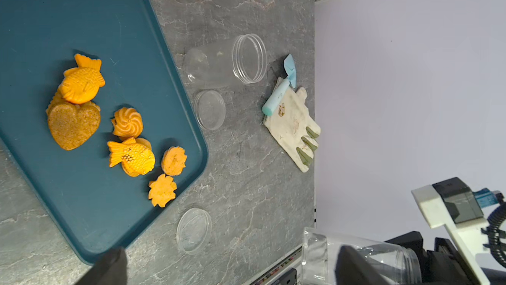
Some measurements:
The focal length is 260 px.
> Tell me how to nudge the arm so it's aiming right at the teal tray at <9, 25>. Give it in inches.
8.3 inches to the left and 2.0 inches up should do it.
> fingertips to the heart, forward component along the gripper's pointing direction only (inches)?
6.9 inches or so.
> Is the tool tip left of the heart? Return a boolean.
false
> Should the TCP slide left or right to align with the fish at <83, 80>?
Should be left.
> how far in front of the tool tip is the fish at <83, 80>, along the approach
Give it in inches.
7.9 inches more.
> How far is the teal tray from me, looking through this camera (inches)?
Maybe 9.8 inches.
